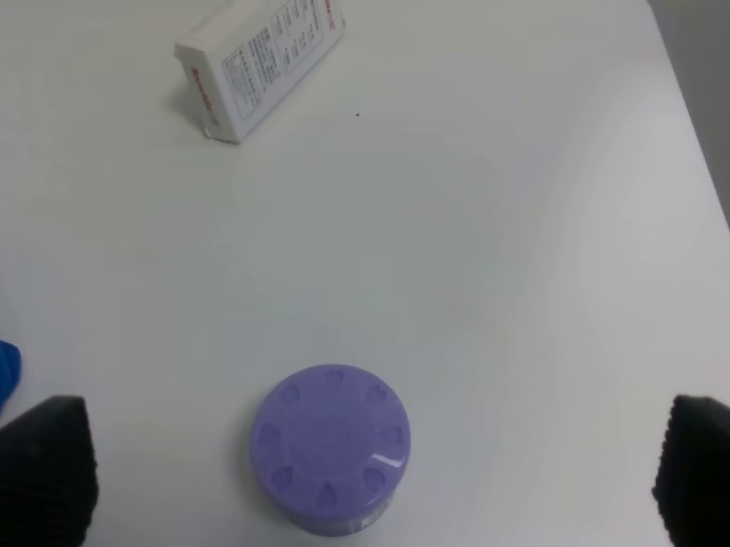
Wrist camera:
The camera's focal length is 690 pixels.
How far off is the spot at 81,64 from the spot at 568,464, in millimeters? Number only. 451
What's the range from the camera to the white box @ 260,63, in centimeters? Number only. 46.0
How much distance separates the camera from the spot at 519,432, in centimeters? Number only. 33.8
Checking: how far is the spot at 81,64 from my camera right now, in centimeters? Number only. 53.6
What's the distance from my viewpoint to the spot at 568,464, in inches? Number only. 12.9
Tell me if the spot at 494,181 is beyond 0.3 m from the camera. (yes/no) yes
